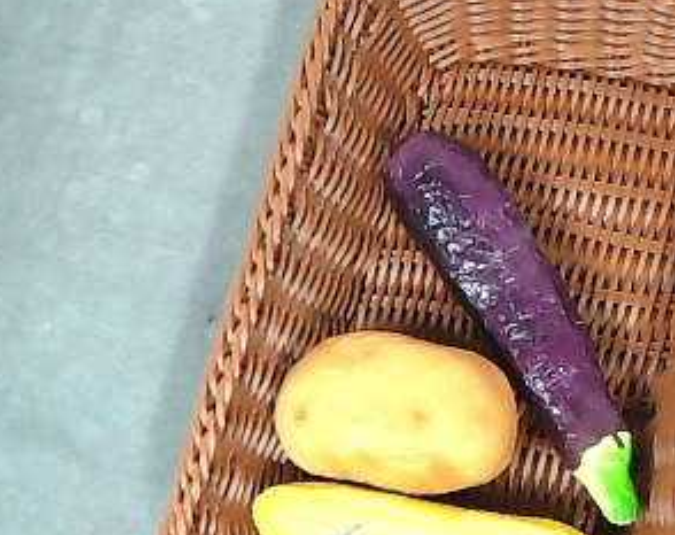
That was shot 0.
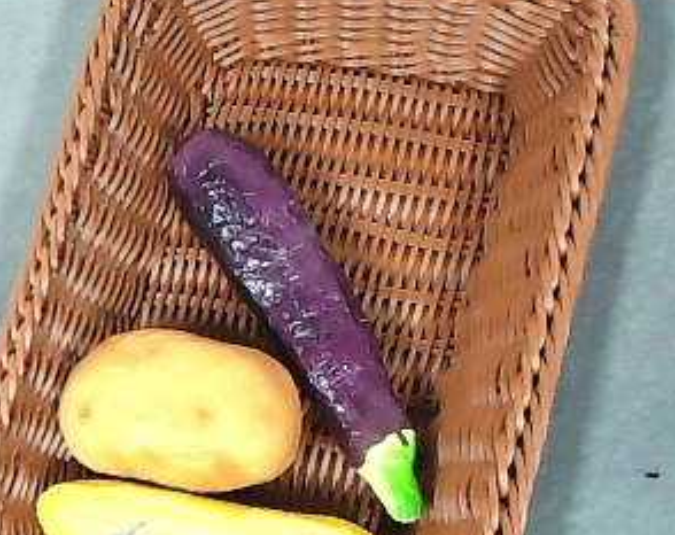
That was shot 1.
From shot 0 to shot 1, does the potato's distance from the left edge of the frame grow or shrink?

shrink

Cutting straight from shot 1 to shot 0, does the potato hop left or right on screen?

right

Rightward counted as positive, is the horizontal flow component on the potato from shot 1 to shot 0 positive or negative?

positive

